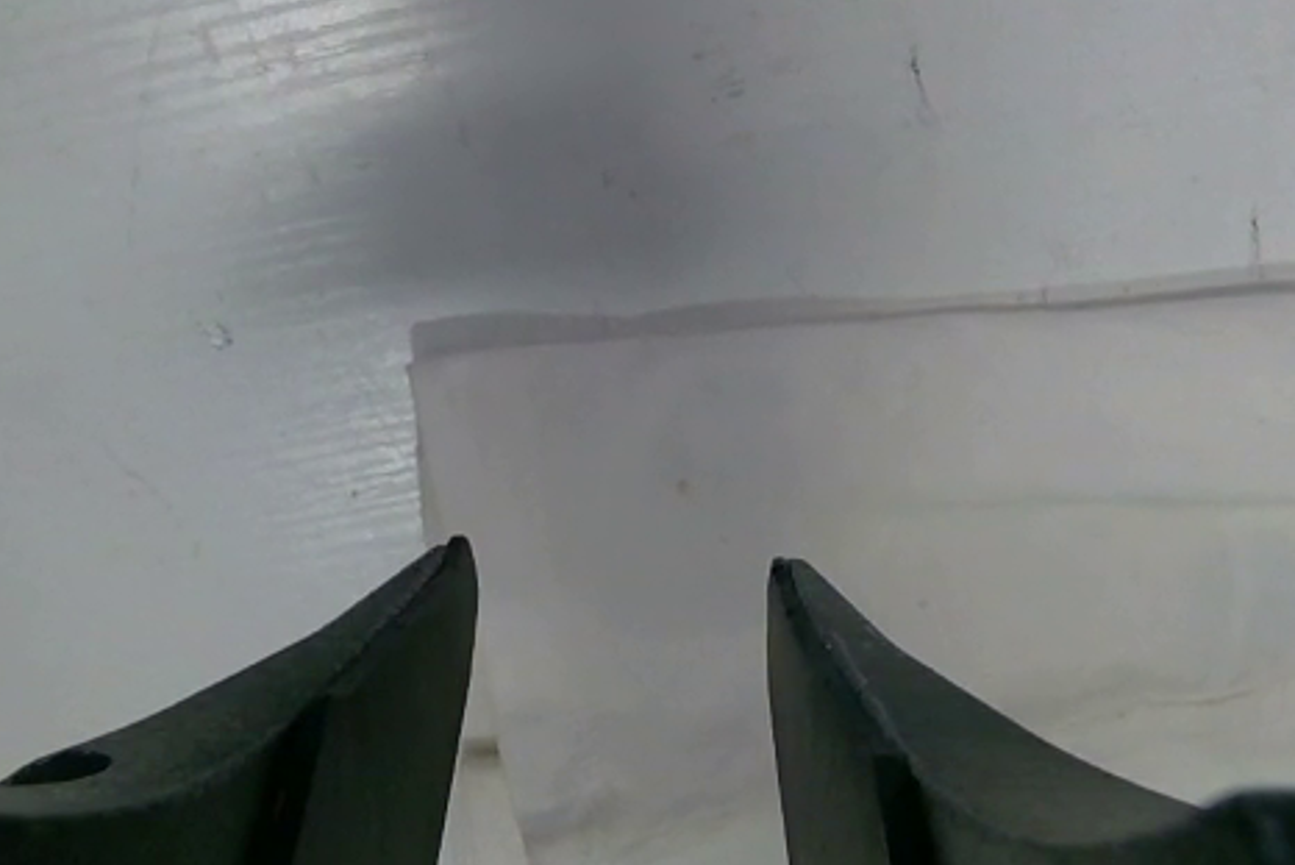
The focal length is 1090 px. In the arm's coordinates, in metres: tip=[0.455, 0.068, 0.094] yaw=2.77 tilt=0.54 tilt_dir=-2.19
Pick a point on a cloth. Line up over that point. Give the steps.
Cloth: pixel (1226, 540)
Where the gripper would land: (580, 401)
Gap right in the picture: about 0.154 m
Gap up in the picture: about -0.040 m
Picture right, in the arm's axes = (cos(yaw), sin(yaw)) = (cos(2.77), sin(2.77)) = (-0.932, 0.363)
Picture up, in the arm's axes = (-sin(yaw), cos(yaw)) = (-0.363, -0.932)
Move = gap right * picture right + gap up * picture up = 0.154 * (-0.932, 0.363) + (-0.040) * (-0.363, -0.932) = (-0.129, 0.093) m
Goal = tip + move = (0.455, 0.068) + (-0.129, 0.093) = (0.326, 0.161) m
Length of the move = sqrt((-0.129)^2 + 0.093^2) = 0.159 m
Lined up already (within 0.02 m)? 0.159 >= 0.02, so no
